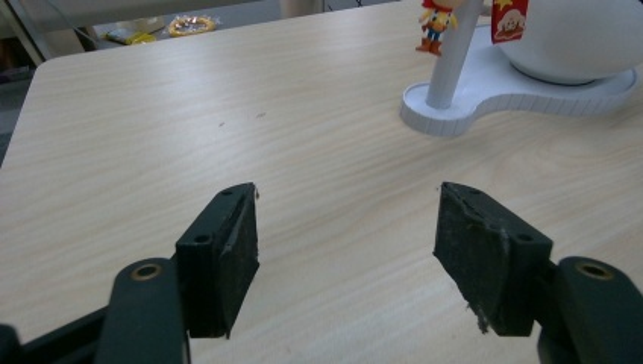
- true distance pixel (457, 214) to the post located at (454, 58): 7 inches.
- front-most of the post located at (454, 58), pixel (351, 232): Pixel (351, 232).
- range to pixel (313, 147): 10 inches.
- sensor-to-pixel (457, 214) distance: 4 inches.
